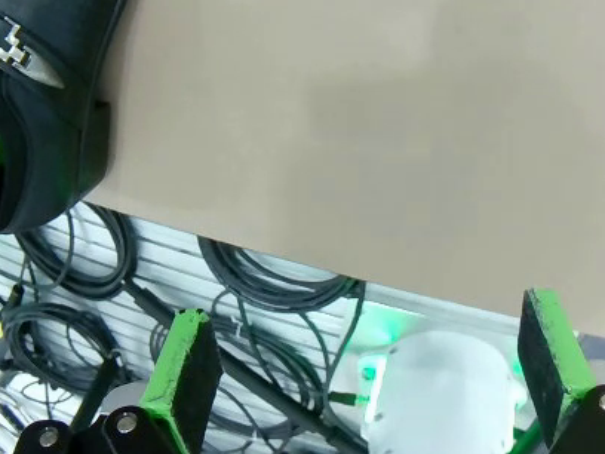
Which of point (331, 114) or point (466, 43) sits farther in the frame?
point (331, 114)

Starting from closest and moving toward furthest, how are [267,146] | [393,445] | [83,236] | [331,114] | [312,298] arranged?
[331,114]
[267,146]
[393,445]
[312,298]
[83,236]

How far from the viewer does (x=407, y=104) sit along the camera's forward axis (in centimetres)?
26.6

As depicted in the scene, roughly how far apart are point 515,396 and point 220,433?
42.9 centimetres

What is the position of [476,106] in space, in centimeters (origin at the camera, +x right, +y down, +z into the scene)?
(8.7, -6.1, 25.6)

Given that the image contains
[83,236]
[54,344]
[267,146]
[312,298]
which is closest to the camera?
[267,146]

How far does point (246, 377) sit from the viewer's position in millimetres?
624

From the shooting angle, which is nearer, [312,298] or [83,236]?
[312,298]

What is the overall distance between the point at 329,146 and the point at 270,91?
44mm

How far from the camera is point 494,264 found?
0.997 feet

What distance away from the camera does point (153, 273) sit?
2.013 feet

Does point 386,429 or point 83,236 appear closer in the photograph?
point 386,429

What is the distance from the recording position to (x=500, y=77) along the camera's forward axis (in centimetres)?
24.4

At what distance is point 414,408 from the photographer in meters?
0.47

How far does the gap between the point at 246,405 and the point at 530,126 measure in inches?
22.14

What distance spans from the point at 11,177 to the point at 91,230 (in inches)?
13.94

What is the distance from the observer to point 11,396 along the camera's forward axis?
2.719 feet

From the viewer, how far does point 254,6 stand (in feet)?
0.86

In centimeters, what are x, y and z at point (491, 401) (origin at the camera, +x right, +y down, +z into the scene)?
(17.9, 17.1, 48.0)

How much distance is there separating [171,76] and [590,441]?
0.923ft

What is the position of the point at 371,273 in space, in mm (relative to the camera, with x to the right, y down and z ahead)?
(43, 29, 334)

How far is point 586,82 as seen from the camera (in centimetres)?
23.1

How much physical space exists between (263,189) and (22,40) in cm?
16.2
